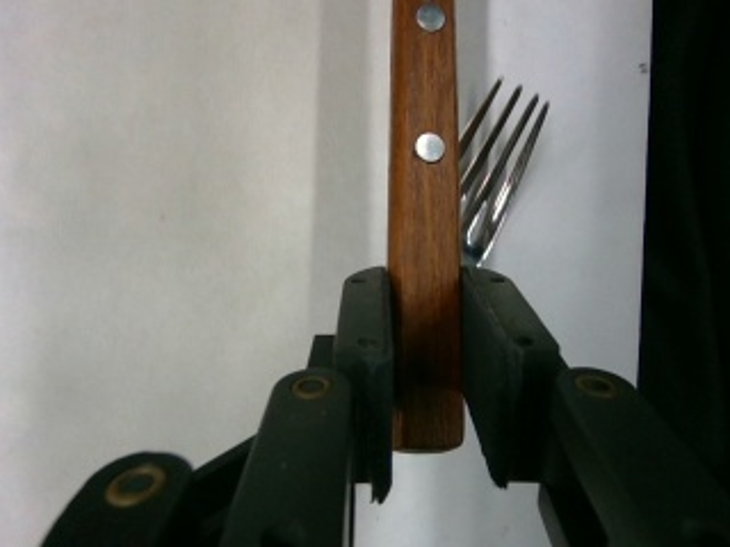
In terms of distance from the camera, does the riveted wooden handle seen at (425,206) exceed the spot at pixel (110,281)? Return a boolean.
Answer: false
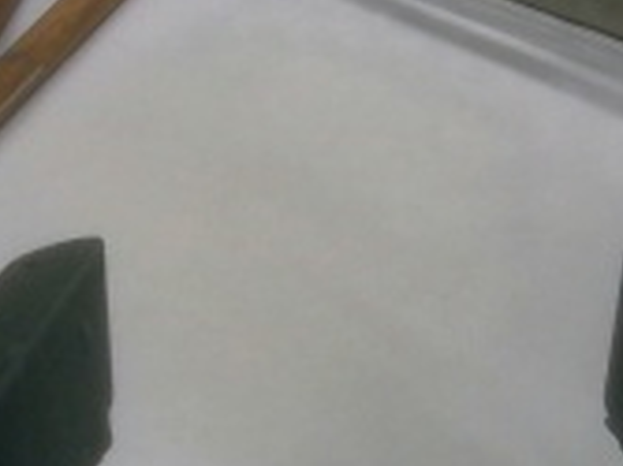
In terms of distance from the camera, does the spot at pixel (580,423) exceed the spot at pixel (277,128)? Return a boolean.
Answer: false
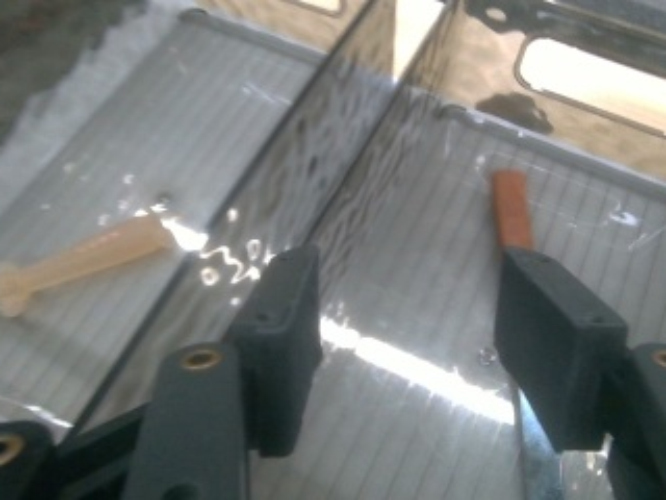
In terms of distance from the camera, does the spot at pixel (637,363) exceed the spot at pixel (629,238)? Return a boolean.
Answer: false
